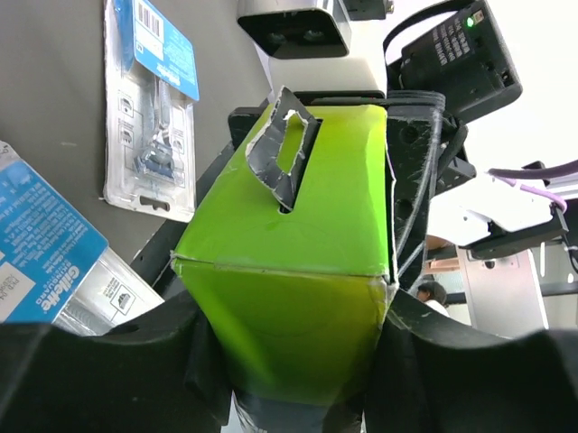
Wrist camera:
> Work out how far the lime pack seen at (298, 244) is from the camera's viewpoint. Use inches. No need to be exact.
roughly 3 inches
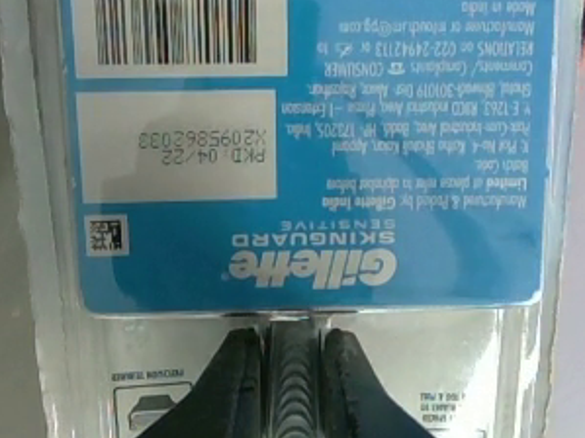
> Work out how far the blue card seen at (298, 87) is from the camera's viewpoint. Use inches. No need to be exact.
roughly 5 inches
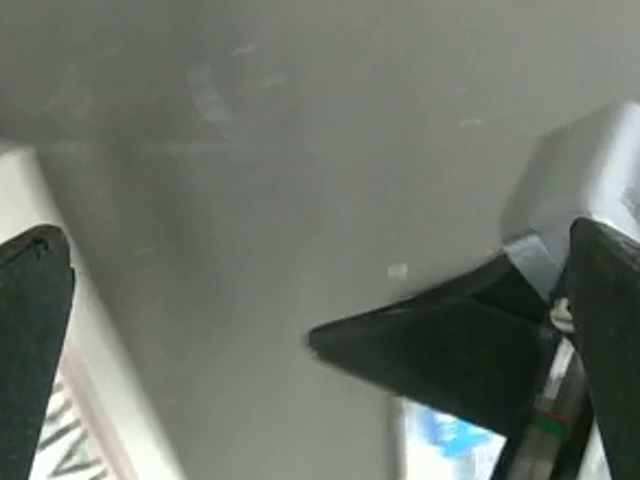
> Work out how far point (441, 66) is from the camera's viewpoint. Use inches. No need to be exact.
roughly 17 inches
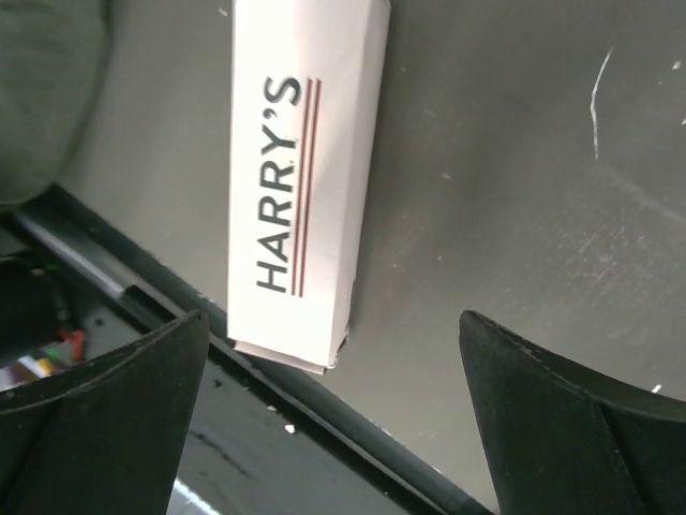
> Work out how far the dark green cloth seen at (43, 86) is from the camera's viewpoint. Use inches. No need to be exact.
roughly 9 inches
